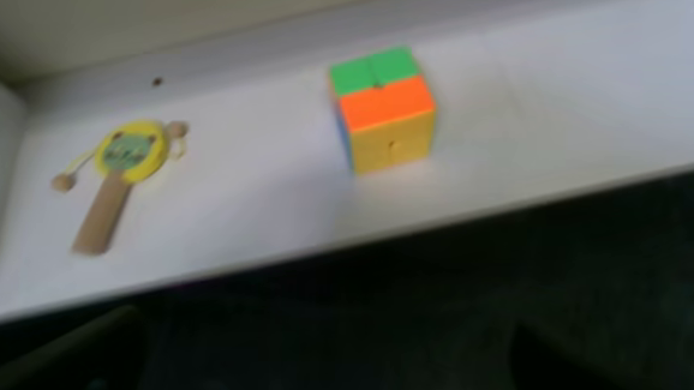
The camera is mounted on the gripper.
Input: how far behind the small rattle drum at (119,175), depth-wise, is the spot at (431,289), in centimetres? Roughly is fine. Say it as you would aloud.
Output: Five centimetres.
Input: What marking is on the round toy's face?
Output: It has a green cartoon animal face on it.
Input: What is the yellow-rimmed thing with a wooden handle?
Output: A small rattle drum
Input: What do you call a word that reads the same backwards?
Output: A palindrome
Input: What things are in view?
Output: A toy rattle drum and a colourful cube sit on a white shelf above a dark area.
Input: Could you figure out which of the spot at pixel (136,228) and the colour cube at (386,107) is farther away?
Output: The spot at pixel (136,228).
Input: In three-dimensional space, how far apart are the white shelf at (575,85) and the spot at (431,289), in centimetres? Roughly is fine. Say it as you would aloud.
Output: Eighteen centimetres.
